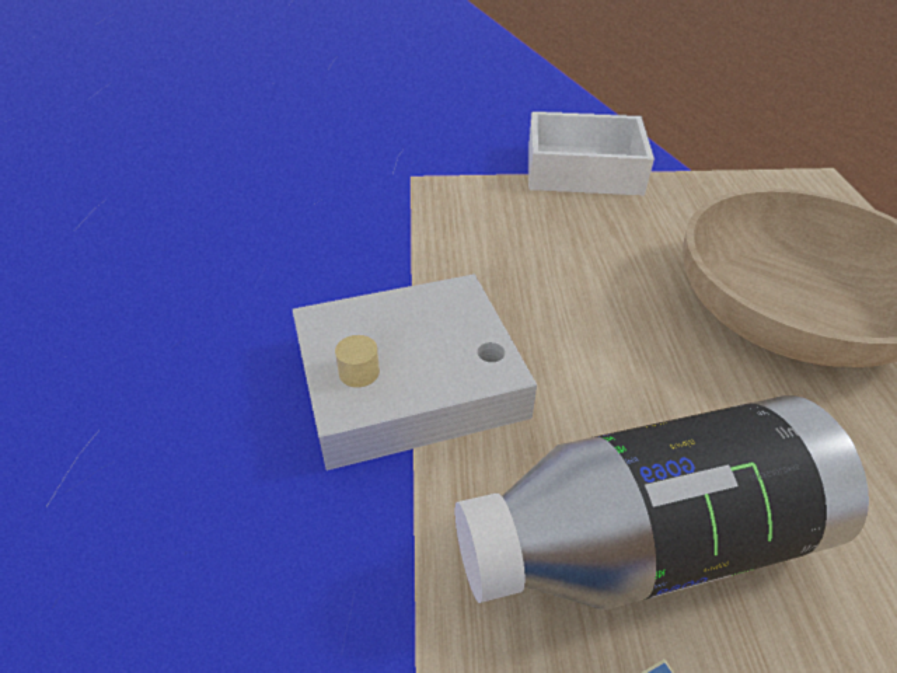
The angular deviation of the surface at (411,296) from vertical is 90°.
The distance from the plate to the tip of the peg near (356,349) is 1.3 cm.
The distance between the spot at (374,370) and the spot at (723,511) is 13.2 cm.
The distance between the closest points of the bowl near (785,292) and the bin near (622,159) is 5.9 cm.
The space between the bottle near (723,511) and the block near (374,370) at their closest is 3.7 cm.
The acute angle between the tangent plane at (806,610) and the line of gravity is 90°.
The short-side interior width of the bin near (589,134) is 5.3 cm.
